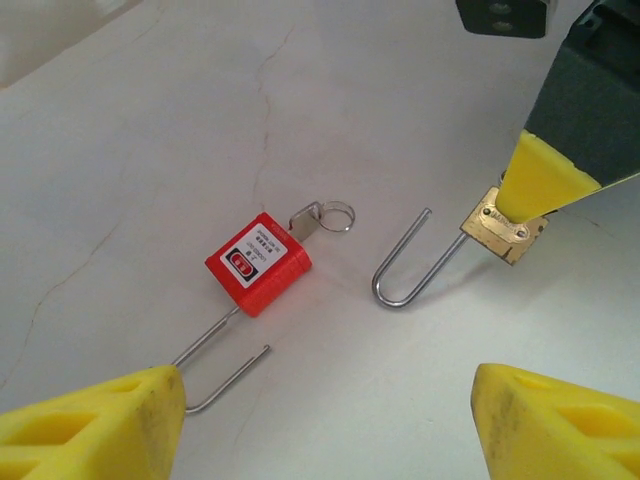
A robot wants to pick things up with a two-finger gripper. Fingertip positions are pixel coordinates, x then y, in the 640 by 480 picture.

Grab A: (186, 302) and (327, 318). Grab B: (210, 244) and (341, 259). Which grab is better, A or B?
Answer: B

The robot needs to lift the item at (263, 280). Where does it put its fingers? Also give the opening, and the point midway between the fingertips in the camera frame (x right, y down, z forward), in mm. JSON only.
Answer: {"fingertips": [[259, 342], [267, 208]], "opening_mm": 85, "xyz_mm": [-32, 17, 225]}

